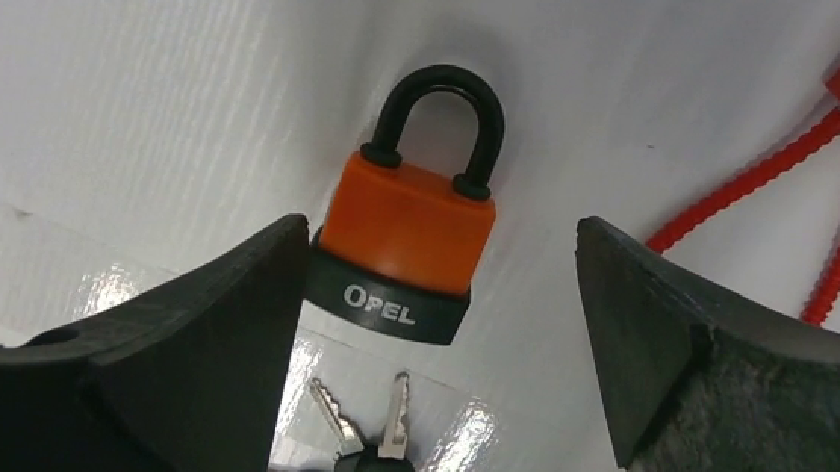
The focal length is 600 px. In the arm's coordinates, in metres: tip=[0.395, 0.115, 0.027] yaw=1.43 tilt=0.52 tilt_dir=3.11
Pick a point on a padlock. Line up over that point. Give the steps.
Padlock: at (400, 242)
Where the gripper would land: (441, 226)
Error right in the picture ≈ -0.010 m
Error up in the picture ≈ -0.005 m
Picture right, in the arm's axes = (cos(yaw), sin(yaw)) = (cos(1.43), sin(1.43)) = (0.140, 0.990)
Picture up, in the arm's axes = (-sin(yaw), cos(yaw)) = (-0.990, 0.140)
Move = error right * picture right + error up * picture up = -0.010 * (0.140, 0.990) + (-0.005) * (-0.990, 0.140) = (0.004, -0.011) m
New position = tip + move = (0.395, 0.115) + (0.004, -0.011) = (0.399, 0.104) m
Distance to move = sqrt(0.004^2 + (-0.011)^2) = 0.012 m
Lined up before the move (within 0.02 m)? 0.012 < 0.02, so yes
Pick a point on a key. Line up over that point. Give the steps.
Key: at (350, 436)
Where the gripper would land: (441, 226)
Error right in the picture ≈ -0.034 m
Error up in the picture ≈ -0.093 m
Picture right, in the arm's axes = (cos(yaw), sin(yaw)) = (cos(1.43), sin(1.43)) = (0.140, 0.990)
Picture up, in the arm's axes = (-sin(yaw), cos(yaw)) = (-0.990, 0.140)
Move = error right * picture right + error up * picture up = -0.034 * (0.140, 0.990) + (-0.093) * (-0.990, 0.140) = (0.087, -0.047) m
New position = tip + move = (0.395, 0.115) + (0.087, -0.047) = (0.482, 0.068) m
Distance to move = sqrt(0.087^2 + (-0.047)^2) = 0.099 m
Lined up before the move (within 0.02 m)? 0.099 >= 0.02, so no
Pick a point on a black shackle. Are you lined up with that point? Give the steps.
Black shackle: at (436, 79)
Where the gripper would land: (441, 226)
Error right in the picture ≈ -0.002 m
Error up in the picture ≈ 0.036 m
Picture right, in the arm's axes = (cos(yaw), sin(yaw)) = (cos(1.43), sin(1.43)) = (0.140, 0.990)
Picture up, in the arm's axes = (-sin(yaw), cos(yaw)) = (-0.990, 0.140)
Move = error right * picture right + error up * picture up = -0.002 * (0.140, 0.990) + 0.036 * (-0.990, 0.140) = (-0.036, 0.003) m
New position = tip + move = (0.395, 0.115) + (-0.036, 0.003) = (0.359, 0.118) m
Distance to move = sqrt((-0.036)^2 + 0.003^2) = 0.036 m
Lined up (within 0.02 m)? 0.036 >= 0.02, so no
